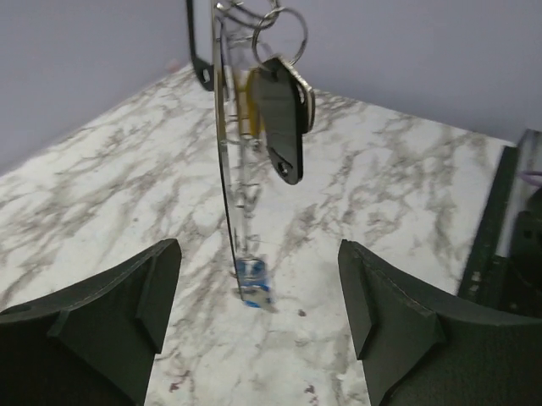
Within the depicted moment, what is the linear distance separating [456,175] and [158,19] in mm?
679

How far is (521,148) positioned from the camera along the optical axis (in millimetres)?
552

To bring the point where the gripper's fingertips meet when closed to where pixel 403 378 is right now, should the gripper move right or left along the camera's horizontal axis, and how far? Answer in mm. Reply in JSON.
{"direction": "right", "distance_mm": 38}

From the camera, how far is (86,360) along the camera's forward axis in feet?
0.247

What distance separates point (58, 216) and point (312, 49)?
22.40 inches

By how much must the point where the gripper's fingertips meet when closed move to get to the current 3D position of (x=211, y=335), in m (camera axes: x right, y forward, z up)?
(-0.062, 0.213, -0.122)

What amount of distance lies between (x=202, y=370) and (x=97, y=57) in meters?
0.615

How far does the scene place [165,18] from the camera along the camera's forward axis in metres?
0.733

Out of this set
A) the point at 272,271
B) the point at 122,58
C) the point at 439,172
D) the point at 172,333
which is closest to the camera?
the point at 172,333

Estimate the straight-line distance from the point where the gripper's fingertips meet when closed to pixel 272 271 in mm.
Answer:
271

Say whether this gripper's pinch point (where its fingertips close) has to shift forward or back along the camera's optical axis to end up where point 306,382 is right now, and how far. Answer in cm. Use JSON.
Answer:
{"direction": "forward", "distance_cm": 17.7}

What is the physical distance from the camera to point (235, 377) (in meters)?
0.333

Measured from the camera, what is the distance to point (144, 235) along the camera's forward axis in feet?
1.515

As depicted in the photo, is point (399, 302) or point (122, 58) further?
point (122, 58)

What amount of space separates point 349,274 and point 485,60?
58.4cm

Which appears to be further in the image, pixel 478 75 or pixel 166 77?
pixel 166 77

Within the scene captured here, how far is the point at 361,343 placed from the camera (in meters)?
0.117

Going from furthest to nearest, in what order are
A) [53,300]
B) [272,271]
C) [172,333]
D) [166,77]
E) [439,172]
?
[166,77]
[439,172]
[272,271]
[172,333]
[53,300]

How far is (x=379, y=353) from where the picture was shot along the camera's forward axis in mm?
97

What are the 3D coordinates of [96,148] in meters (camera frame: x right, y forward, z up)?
(-0.324, 0.604, 0.108)

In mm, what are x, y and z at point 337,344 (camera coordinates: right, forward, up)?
(67, 350, -146)

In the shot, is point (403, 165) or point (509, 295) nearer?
point (509, 295)

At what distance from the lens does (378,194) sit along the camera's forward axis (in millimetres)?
494

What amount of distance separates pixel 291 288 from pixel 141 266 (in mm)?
306

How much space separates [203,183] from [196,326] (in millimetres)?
233

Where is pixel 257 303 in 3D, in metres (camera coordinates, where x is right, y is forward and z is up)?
(-0.020, 0.386, -0.112)

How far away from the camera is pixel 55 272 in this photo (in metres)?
0.426
